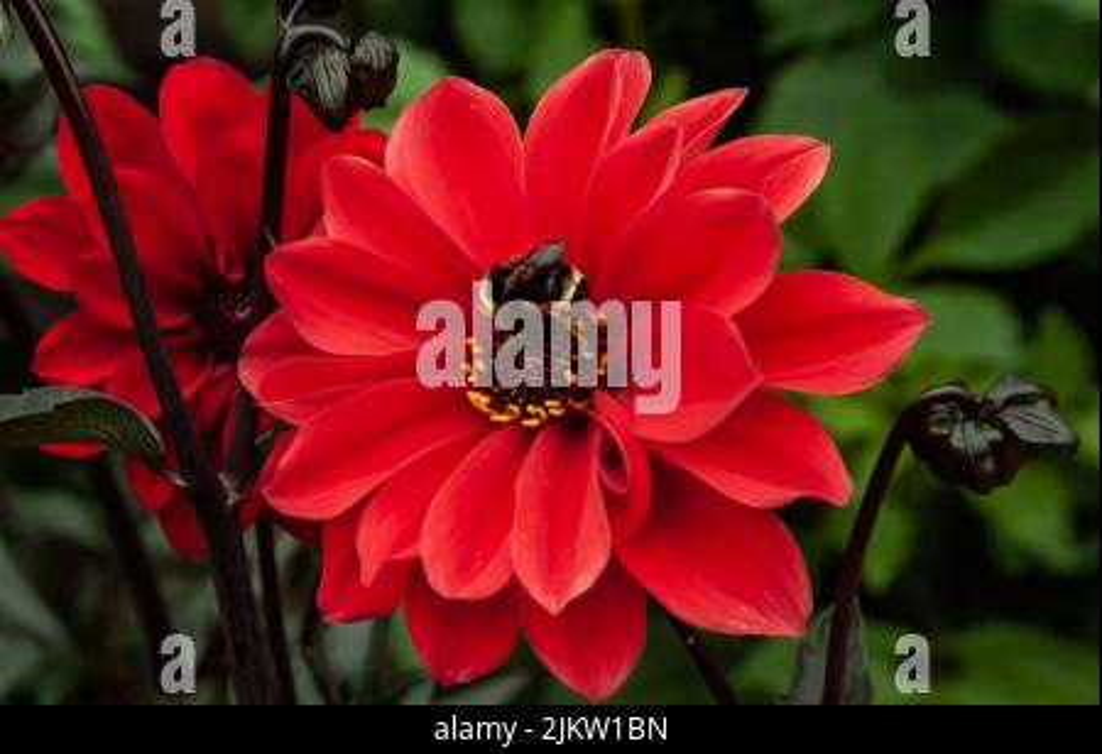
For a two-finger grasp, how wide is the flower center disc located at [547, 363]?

2.0 cm.

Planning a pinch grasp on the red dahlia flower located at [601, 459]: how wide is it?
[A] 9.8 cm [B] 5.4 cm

A

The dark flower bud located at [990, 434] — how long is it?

2.3 cm.

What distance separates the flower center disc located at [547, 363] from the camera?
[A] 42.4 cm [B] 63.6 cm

A

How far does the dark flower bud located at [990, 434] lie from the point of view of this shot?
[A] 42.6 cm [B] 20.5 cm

A

